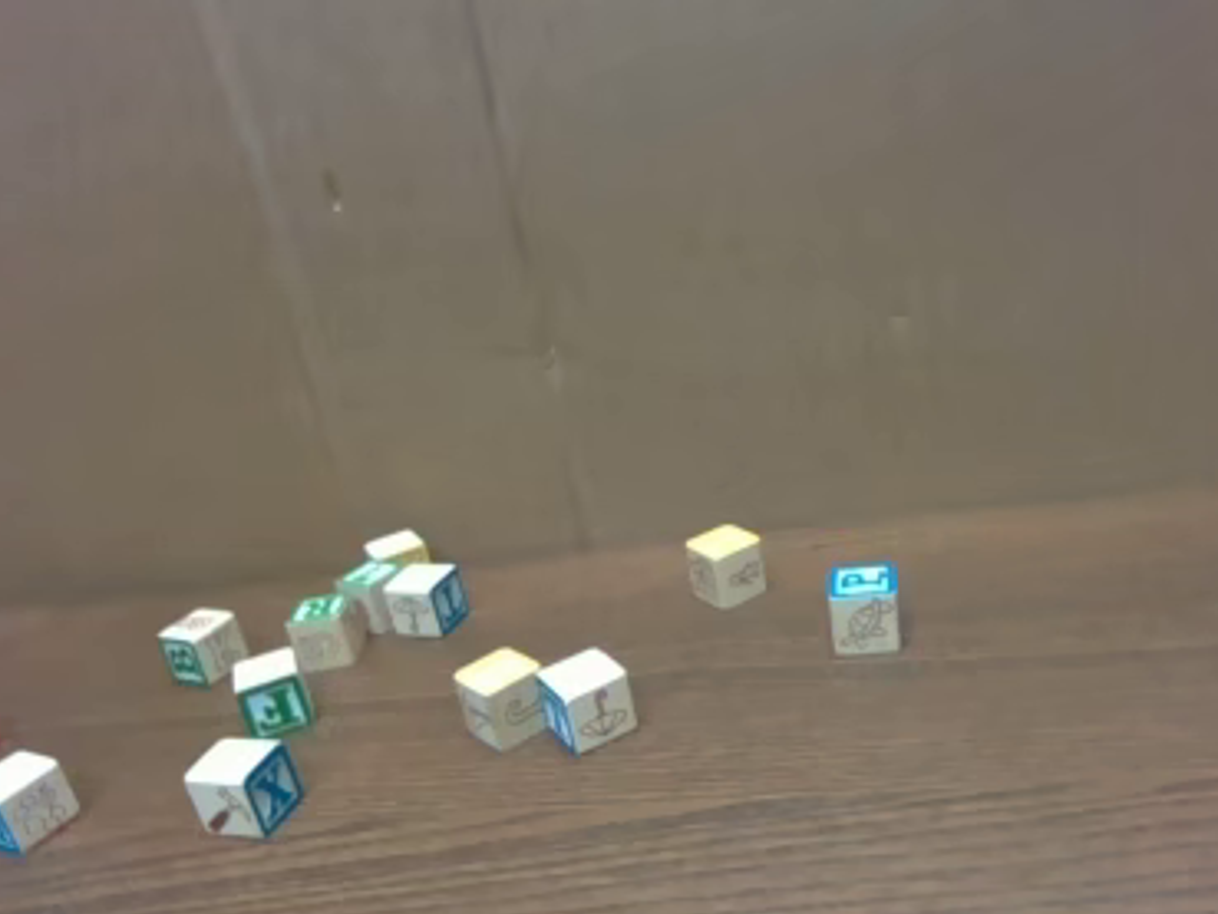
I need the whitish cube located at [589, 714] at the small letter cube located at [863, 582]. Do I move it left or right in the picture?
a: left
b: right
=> b
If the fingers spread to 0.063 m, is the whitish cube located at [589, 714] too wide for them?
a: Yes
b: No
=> b
